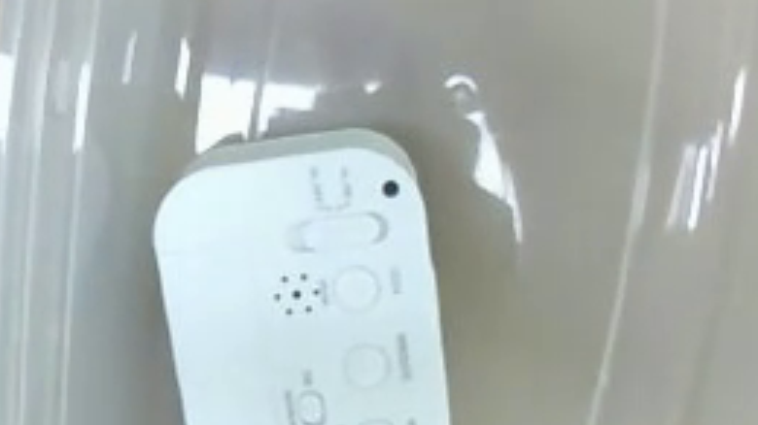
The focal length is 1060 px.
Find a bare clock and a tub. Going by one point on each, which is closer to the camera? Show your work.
Bare clock: at (333, 388), depth ≈ 28.1 cm
Tub: at (53, 202), depth ≈ 23.2 cm
Compare the depths: 23.2 < 28.1
Answer: tub
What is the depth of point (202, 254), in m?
0.28
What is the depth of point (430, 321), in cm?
27.4
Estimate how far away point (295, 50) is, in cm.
30.1
